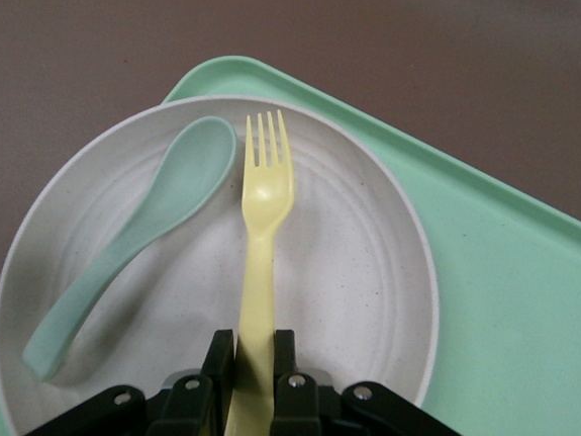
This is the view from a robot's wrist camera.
Camera-to-grey-green spoon at pixel x=136, y=240 range?
Options: 17.6 cm | 134.7 cm | 68.4 cm | 34.7 cm
Answer:
17.6 cm
Next: the off-white plate at pixel x=359, y=270 or pixel x=535, y=23, which is closer to the camera?
Options: pixel x=535, y=23 | the off-white plate at pixel x=359, y=270
Answer:
the off-white plate at pixel x=359, y=270
Pixel x=551, y=31 and pixel x=191, y=204: which of them is farther from the lens?
Options: pixel x=191, y=204 | pixel x=551, y=31
Answer:
pixel x=551, y=31
